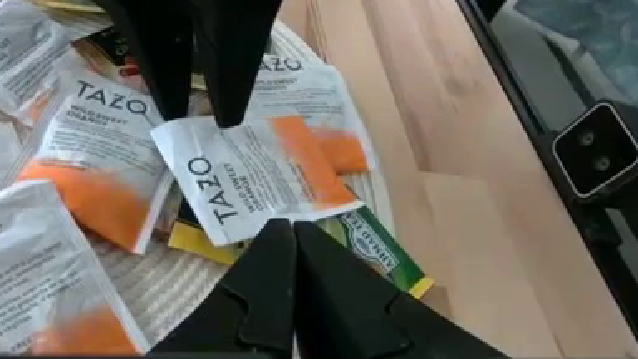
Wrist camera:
> i need the depth for the surface at (323,25)
A) 36.3 centimeters
B) 127.7 centimeters
C) 68.1 centimeters
A
> i need the depth for the surface at (522,354)
A) 5.8 centimeters
B) 12.2 centimeters
C) 25.8 centimeters
C
> i need the depth for the surface at (482,316)
A) 219.5 centimeters
B) 26.3 centimeters
C) 53.3 centimeters
D) 108.2 centimeters
B
> i need the depth for the surface at (22,220)
A) 18.3 centimeters
B) 34.4 centimeters
A
> i need the depth for the surface at (379,165)
A) 29.6 centimeters
B) 13.6 centimeters
A
